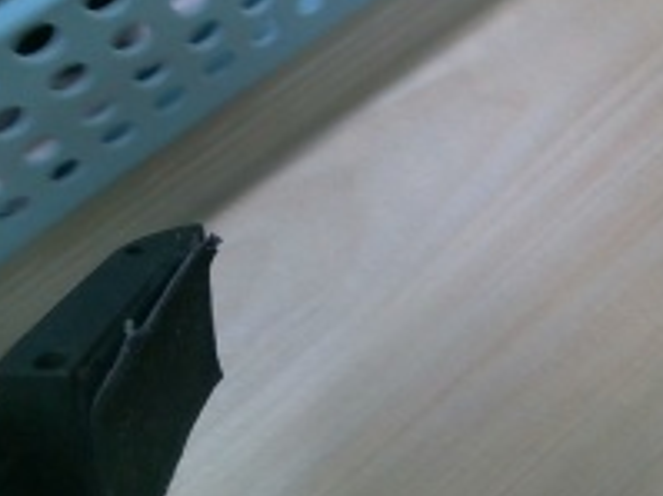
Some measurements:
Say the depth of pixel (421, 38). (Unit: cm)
The camera is separated from pixel (421, 38) by 20.9 centimeters.
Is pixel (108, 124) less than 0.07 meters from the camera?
no
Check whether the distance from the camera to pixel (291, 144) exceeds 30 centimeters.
no
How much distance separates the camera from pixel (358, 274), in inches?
The distance from the camera to pixel (358, 274) is 7.6 inches.
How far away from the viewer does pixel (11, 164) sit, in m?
Pixel (11, 164) is at a depth of 0.162 meters.
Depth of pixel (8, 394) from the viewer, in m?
The distance from the camera to pixel (8, 394) is 0.066 meters.
